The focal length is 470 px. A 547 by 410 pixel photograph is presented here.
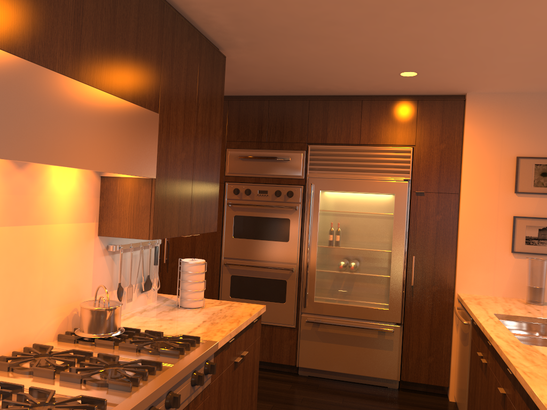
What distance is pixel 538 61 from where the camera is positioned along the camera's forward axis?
3049mm

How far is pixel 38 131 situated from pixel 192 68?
1279mm

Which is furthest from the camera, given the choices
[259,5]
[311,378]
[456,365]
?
[311,378]

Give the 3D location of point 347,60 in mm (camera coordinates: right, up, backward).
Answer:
(508, 992, -3253)

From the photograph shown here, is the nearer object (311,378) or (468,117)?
(468,117)

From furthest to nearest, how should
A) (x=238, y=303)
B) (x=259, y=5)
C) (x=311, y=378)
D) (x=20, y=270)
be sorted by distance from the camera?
(x=311, y=378)
(x=238, y=303)
(x=259, y=5)
(x=20, y=270)

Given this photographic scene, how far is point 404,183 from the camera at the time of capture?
410 centimetres

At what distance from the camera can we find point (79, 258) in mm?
2275

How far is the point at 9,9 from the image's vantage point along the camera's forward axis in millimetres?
1408

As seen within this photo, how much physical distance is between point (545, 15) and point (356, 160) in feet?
6.69

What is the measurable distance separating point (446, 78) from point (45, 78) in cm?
292

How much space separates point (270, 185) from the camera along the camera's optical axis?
173 inches

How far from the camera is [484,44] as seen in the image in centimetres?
279

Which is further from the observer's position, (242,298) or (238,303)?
(242,298)

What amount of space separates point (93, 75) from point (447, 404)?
3.68m

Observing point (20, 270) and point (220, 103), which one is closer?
point (20, 270)

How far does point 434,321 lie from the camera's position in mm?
4049

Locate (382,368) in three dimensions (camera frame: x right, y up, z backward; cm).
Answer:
(95, -142, -413)

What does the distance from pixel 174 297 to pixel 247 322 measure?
0.72 metres

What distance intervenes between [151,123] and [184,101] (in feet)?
1.31

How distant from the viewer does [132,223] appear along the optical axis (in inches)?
92.8

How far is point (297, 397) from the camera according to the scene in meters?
3.89

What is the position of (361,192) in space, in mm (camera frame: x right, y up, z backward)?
(781, 107, -4208)
